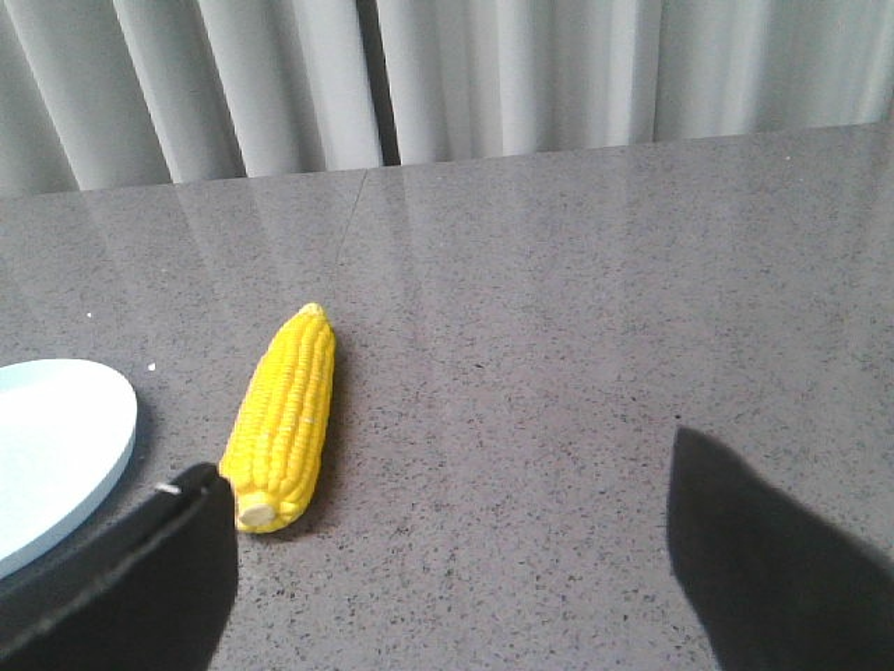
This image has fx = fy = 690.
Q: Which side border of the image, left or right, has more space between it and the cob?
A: right
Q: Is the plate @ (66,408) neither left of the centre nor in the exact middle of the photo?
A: no
